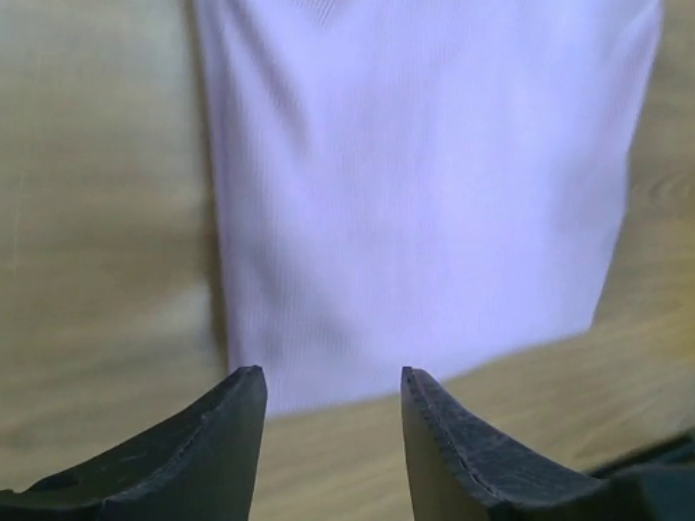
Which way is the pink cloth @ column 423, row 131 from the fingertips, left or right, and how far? Right: 3.1 centimetres.
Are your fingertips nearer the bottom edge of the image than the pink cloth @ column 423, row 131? Yes.
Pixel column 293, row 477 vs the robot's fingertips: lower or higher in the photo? Lower.
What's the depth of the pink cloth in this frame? Roughly 19.4 centimetres.
